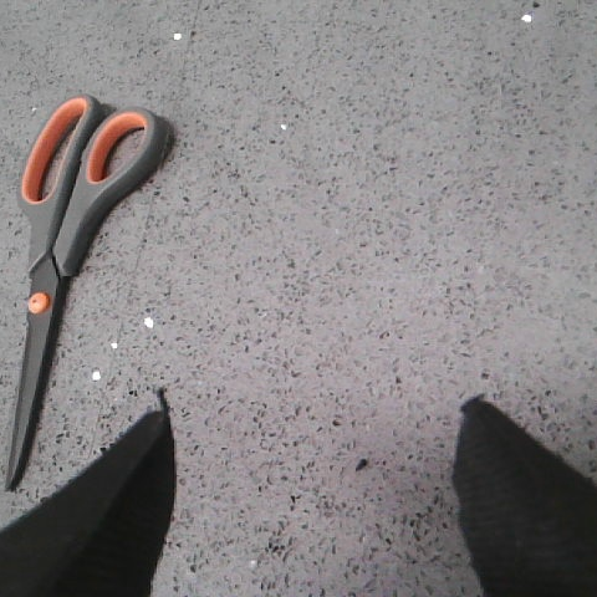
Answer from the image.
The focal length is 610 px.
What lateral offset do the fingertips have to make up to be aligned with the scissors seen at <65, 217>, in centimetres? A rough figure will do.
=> 12 cm left or so.
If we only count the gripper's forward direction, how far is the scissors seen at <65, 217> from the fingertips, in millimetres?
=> About 196 mm, forward only.
